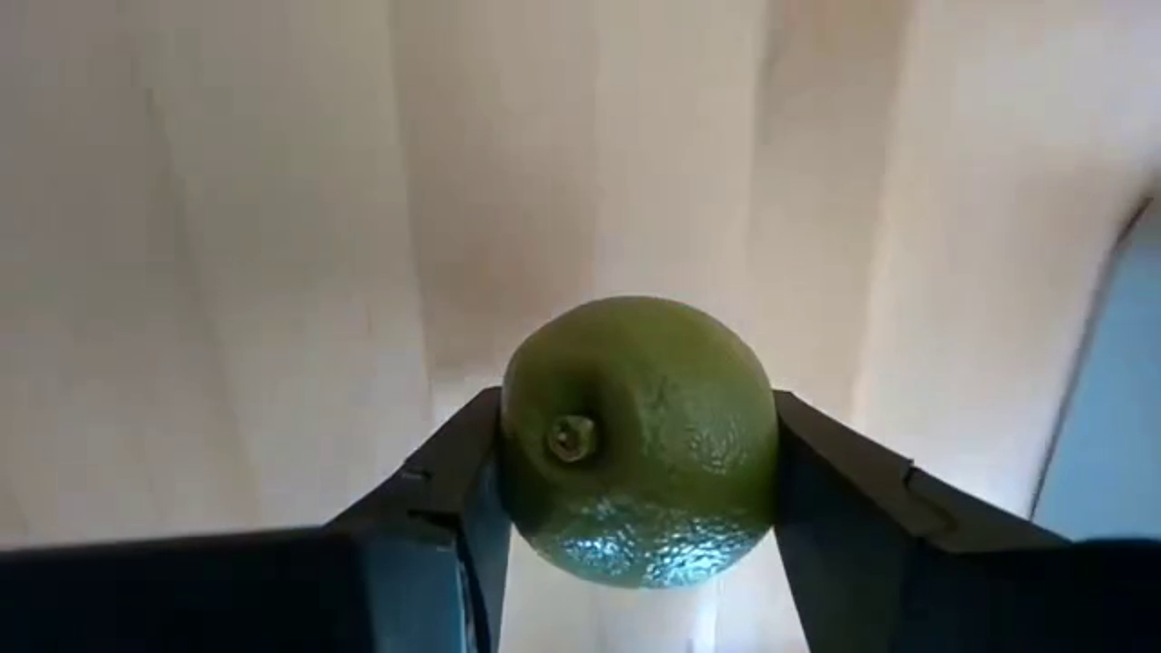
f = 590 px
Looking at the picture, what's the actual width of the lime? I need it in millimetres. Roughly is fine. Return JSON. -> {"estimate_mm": 41}
